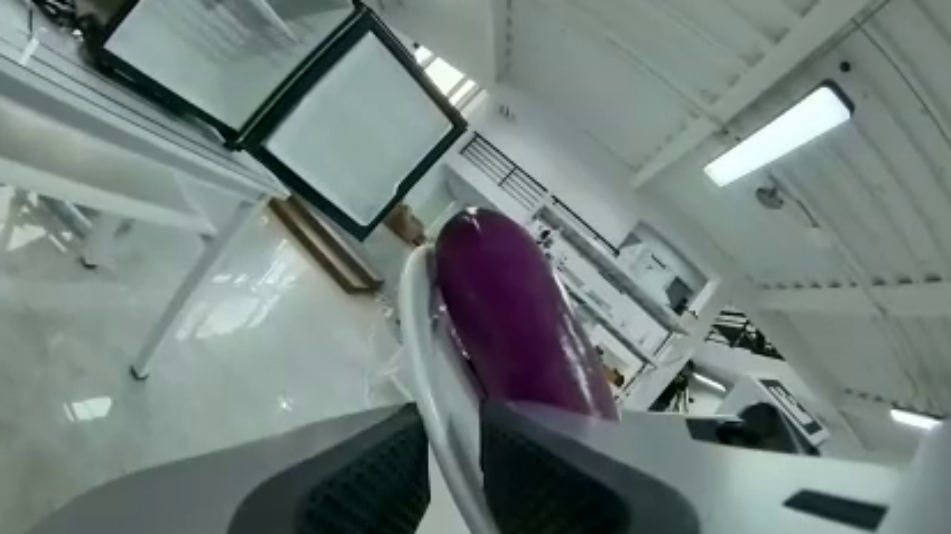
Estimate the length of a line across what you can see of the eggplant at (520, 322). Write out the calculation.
Real size ≈ 4.1 cm
Endpoints: (464, 351), (565, 301)
Size in the image = √((565 - 464)² + (351 - 301)²) = 113 px
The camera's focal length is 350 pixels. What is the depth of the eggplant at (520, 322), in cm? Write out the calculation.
Distance from the camera = focal length · real size / size in the image = 350 · 4.1 / 113 = 12.7 cm
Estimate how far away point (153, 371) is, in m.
0.922
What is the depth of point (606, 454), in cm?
7.0
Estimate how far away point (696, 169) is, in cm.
284.0
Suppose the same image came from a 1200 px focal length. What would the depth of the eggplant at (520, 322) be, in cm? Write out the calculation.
Distance from the camera = focal length · real size / size in the image = 1200 · 4.1 / 113 = 43.5 cm
